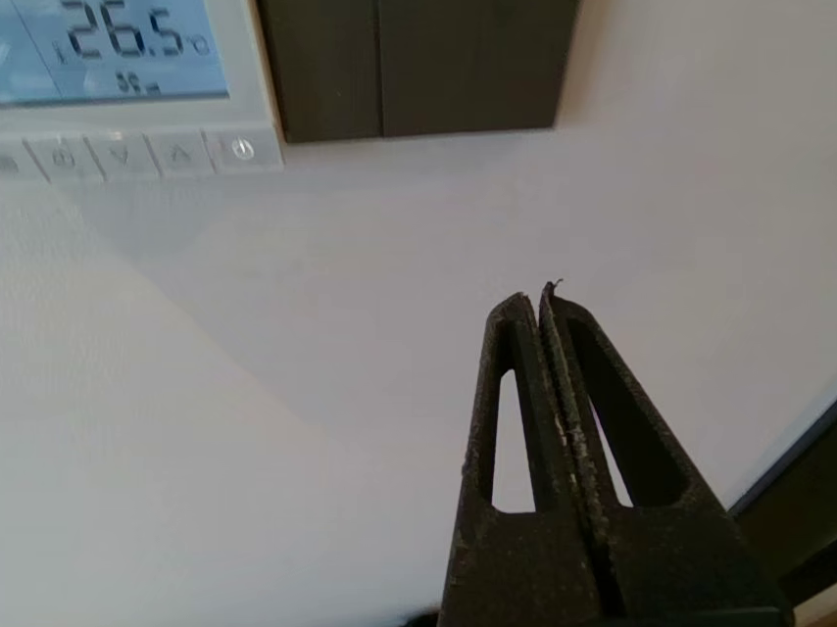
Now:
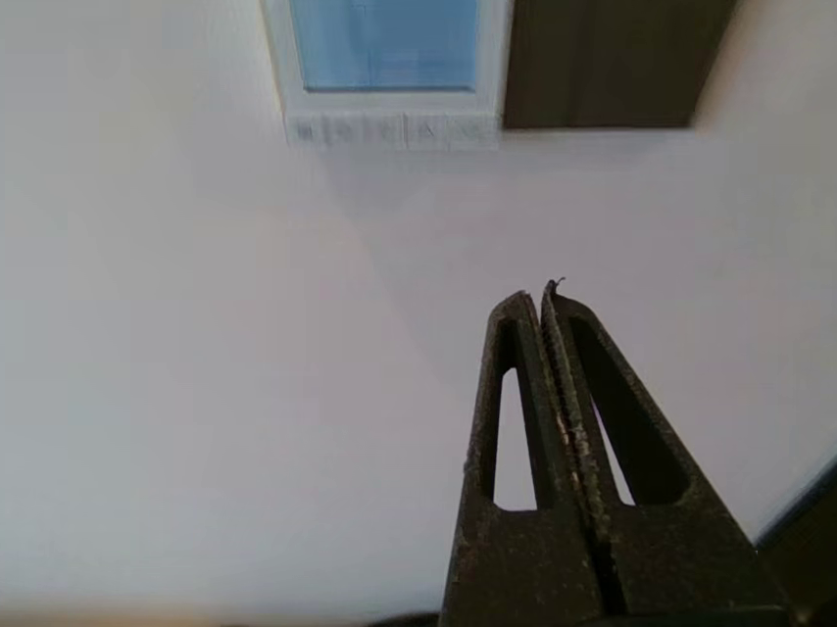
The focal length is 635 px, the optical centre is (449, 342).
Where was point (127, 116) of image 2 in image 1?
out of view
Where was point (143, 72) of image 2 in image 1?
out of view
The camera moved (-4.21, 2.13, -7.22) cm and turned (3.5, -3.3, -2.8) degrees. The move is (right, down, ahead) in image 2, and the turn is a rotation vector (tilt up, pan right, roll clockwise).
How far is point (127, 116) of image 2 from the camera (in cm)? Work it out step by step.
Same point in image 1: out of view, so can't triangulate
Estimated depth: about 24.6 cm
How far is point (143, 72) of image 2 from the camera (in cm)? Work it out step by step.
Same point in image 1: out of view, so can't triangulate
Estimated depth: about 23.5 cm
